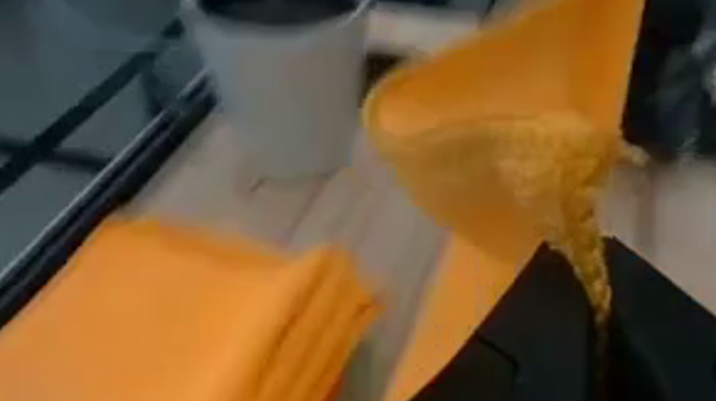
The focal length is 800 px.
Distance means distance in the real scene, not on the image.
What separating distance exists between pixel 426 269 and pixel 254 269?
143 millimetres

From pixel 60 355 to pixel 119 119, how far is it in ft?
7.379

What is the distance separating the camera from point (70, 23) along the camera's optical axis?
3.031 metres

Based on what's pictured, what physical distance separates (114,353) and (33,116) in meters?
2.369

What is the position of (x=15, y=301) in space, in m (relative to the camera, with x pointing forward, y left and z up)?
(0.542, 0.204, -0.060)

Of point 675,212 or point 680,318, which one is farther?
point 675,212

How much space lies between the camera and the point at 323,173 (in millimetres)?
643

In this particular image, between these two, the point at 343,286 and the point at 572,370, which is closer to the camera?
the point at 572,370

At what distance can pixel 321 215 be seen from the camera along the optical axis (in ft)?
1.987

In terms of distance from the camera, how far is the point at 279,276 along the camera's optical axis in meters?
0.443

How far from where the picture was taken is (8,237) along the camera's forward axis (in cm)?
220.0

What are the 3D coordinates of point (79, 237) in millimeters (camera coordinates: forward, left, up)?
(591, 183, -23)

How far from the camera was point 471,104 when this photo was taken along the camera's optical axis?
0.440ft

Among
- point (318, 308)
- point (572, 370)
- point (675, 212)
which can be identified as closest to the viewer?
point (572, 370)

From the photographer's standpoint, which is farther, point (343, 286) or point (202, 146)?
point (202, 146)

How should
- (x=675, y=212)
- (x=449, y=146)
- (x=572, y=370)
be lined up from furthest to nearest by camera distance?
(x=675, y=212) → (x=449, y=146) → (x=572, y=370)

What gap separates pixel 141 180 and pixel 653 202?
1.282ft

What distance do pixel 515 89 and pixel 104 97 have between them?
2.668m

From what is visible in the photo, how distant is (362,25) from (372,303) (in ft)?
0.733

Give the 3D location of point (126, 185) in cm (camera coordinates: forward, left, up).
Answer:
(63.3, 16.5, 1.2)

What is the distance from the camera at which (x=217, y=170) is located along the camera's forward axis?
0.656 meters

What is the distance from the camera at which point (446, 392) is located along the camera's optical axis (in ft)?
0.214

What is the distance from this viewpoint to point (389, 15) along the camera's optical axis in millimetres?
845
